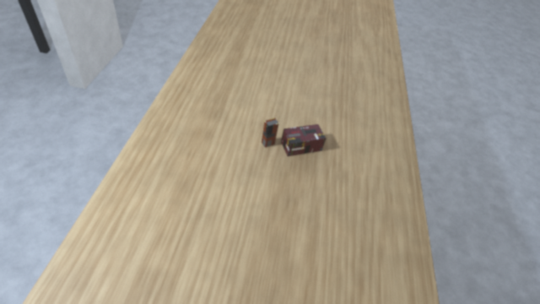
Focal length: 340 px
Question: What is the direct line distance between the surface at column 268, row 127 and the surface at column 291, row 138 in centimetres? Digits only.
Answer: 5.4

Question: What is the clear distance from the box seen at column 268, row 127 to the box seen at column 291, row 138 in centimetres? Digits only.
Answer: 1.6

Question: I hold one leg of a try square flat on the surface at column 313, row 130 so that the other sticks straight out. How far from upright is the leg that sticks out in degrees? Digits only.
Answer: 0

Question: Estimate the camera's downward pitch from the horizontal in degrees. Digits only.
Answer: 48

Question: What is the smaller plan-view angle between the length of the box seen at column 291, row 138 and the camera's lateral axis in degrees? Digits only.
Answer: 18

